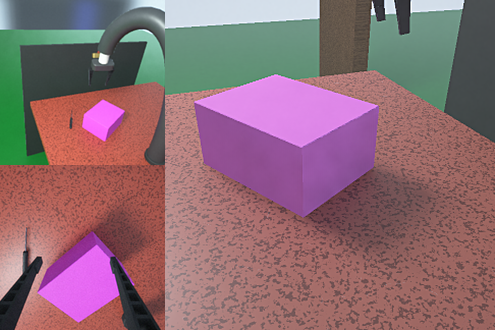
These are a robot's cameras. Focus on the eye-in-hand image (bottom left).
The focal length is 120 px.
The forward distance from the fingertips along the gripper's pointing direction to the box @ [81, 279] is 5.9 cm.
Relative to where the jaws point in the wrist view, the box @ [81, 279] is 11.2 cm down.
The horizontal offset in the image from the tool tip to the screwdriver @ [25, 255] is 14.3 cm left.
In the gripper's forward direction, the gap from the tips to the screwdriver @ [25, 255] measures 12.8 cm.
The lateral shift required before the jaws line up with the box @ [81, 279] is 0.4 cm right.
